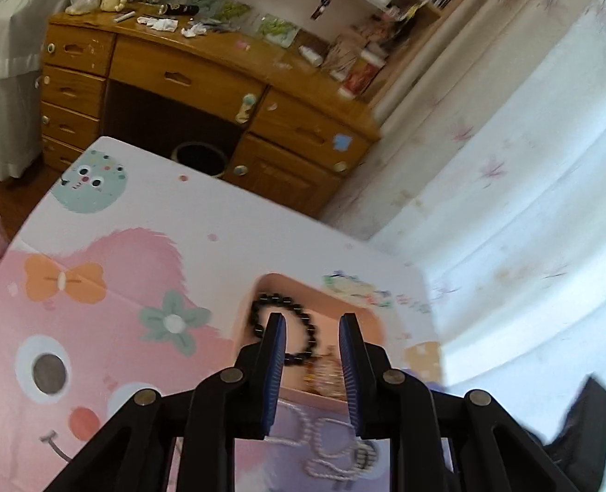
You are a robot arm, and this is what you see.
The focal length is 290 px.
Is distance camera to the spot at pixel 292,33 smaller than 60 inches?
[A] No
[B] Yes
[B] Yes

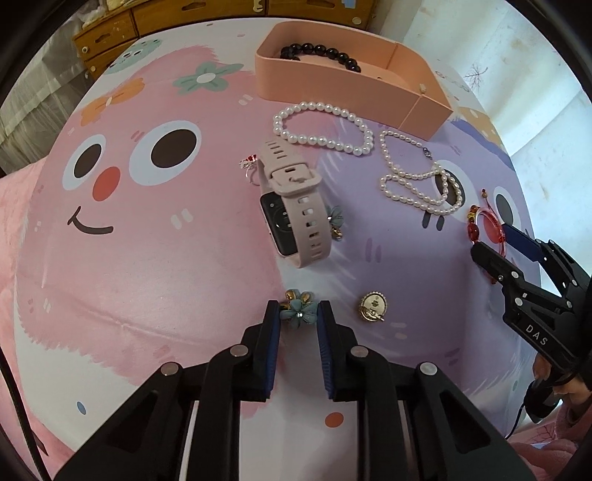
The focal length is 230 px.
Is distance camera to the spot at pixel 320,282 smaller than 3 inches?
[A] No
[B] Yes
[A] No

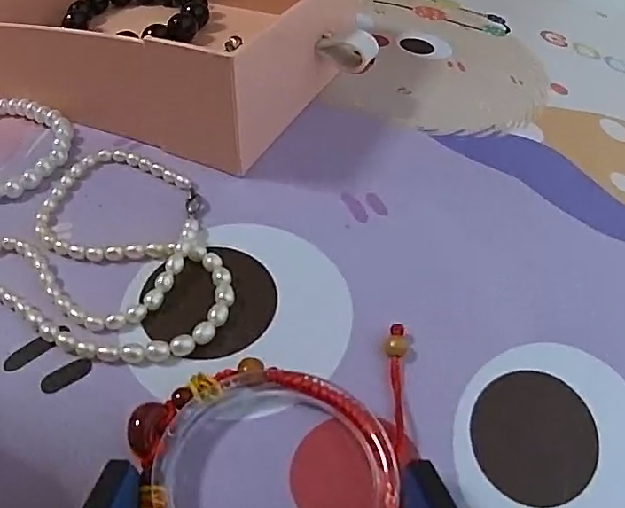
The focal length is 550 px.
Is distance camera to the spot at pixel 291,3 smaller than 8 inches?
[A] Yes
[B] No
[B] No

